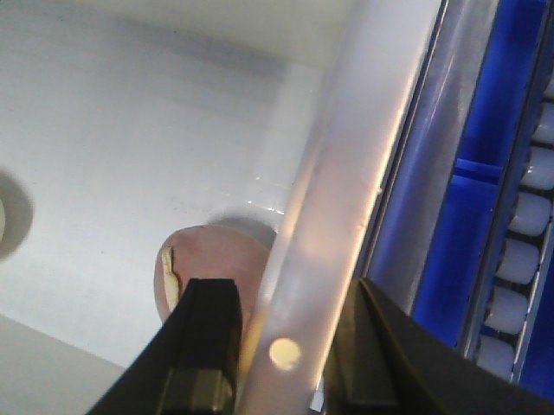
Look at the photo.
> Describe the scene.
Black gripper fingers are at the bottom of the view, around a long, shiny silver-grey object. A pinkish-brown rounded item lies on a pale surface to the left. On the right is something bright blue, with a dark rail and a row of grey rollers.
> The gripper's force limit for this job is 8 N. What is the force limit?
The force limit is 8 N.
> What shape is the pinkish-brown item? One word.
Round
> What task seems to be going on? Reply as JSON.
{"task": "gripping or handling a long silver-grey object"}
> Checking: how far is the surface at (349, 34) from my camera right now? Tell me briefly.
It's 116 millimeters away.
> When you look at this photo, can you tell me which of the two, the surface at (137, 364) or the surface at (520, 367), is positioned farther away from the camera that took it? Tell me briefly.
The surface at (520, 367) is farther.
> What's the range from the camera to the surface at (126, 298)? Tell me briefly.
About 313 millimeters.
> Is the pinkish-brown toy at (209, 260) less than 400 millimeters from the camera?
Yes.
